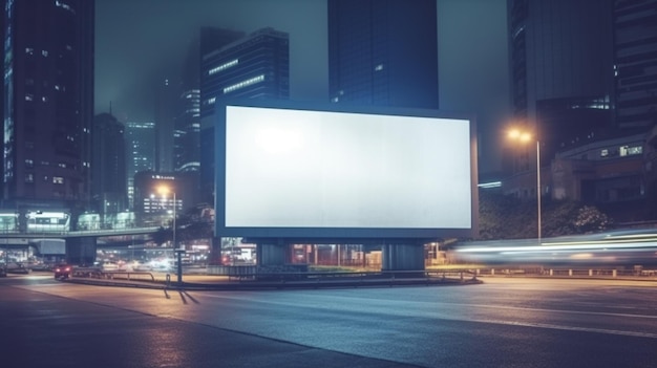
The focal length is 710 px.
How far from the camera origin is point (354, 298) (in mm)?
31719

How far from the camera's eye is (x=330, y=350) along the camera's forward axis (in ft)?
45.5

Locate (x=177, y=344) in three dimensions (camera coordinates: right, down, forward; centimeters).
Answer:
(-322, 343, 1516)

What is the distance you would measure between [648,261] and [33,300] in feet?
96.6

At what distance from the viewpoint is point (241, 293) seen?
38125 millimetres

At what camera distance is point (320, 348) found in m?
14.2

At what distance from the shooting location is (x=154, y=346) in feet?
48.8

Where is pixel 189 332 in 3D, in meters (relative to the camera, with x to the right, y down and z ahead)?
(-3.41, 3.65, 17.39)

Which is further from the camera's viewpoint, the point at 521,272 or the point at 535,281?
the point at 521,272

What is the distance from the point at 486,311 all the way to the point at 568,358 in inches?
377

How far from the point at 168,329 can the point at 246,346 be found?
4.24 m

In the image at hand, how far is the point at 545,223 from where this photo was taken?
260 ft

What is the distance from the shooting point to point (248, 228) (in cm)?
5141

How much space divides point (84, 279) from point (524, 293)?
40.1m

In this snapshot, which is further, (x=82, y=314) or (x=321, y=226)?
(x=321, y=226)

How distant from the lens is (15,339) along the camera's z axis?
1658 cm

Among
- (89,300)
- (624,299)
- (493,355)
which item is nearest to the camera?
(493,355)

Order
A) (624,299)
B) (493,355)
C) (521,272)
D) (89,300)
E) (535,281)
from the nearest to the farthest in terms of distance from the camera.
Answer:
(493,355) → (624,299) → (89,300) → (535,281) → (521,272)

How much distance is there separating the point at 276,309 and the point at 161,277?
138ft

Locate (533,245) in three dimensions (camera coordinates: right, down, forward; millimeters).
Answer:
(13764, 4154, 47625)

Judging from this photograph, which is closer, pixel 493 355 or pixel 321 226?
pixel 493 355

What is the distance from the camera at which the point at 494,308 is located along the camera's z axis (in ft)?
75.9

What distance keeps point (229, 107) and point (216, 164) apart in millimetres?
4260
